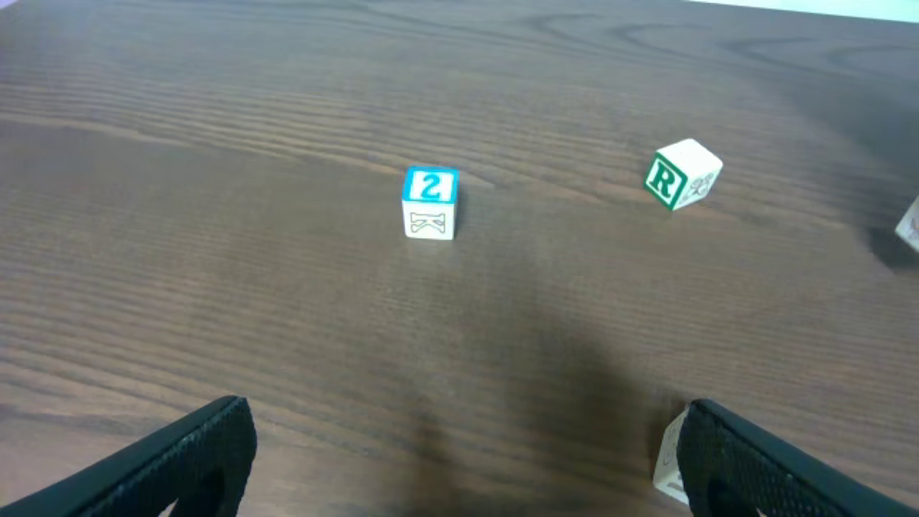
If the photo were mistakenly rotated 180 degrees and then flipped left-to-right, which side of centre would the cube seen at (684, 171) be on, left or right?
right
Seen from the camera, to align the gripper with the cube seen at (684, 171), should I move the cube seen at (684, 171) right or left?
left
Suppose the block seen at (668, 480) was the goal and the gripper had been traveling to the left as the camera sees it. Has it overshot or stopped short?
overshot
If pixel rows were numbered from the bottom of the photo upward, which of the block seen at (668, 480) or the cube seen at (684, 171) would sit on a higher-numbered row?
the cube
